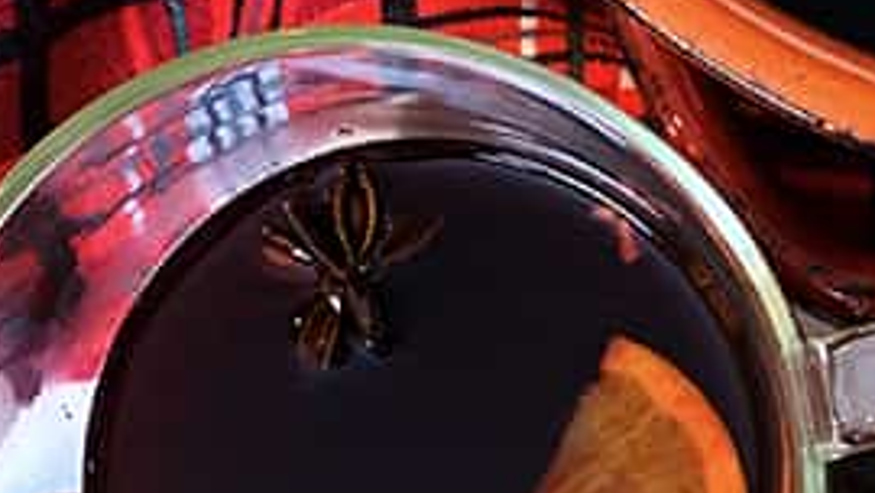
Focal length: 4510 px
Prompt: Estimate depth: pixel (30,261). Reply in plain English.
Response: The camera is separated from pixel (30,261) by 64.4 cm.

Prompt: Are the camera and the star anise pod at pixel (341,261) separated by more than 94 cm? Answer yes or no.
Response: No

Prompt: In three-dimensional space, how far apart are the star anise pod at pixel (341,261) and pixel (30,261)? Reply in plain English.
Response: Taking depth into account, the star anise pod at pixel (341,261) and pixel (30,261) are 4.8 cm apart.

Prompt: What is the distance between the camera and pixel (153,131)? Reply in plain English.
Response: From the lens, pixel (153,131) is about 64.2 cm away.

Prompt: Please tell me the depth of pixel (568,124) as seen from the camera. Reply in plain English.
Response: The camera sees pixel (568,124) at a depth of 63.1 cm.

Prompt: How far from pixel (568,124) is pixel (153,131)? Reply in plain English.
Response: Pixel (153,131) and pixel (568,124) sit about 6.1 cm from each other.

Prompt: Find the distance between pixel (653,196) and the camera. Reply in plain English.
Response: The camera is separated from pixel (653,196) by 63.1 cm.

